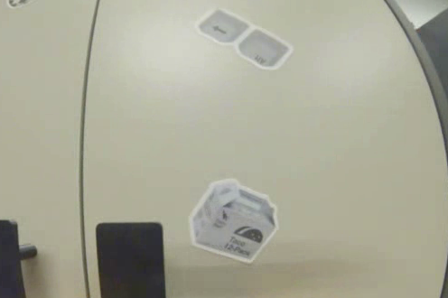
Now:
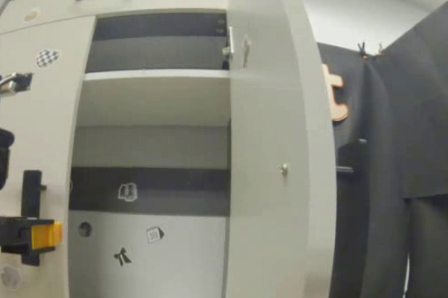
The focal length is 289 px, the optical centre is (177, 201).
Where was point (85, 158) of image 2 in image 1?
hidden
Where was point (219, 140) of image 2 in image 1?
hidden
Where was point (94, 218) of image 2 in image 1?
hidden
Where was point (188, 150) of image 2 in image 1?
hidden
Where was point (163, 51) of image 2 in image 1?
hidden
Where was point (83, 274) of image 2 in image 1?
out of view
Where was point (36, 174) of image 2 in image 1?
[18, 234]
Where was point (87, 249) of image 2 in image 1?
hidden
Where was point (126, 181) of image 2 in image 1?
hidden
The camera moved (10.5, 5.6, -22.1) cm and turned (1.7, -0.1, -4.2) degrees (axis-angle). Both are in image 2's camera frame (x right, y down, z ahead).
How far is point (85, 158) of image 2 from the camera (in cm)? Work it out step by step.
Same point in image 1: hidden, so can't triangulate
Estimated depth ≈ 66.9 cm
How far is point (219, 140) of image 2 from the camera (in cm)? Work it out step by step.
Same point in image 1: hidden, so can't triangulate
Estimated depth ≈ 64.1 cm
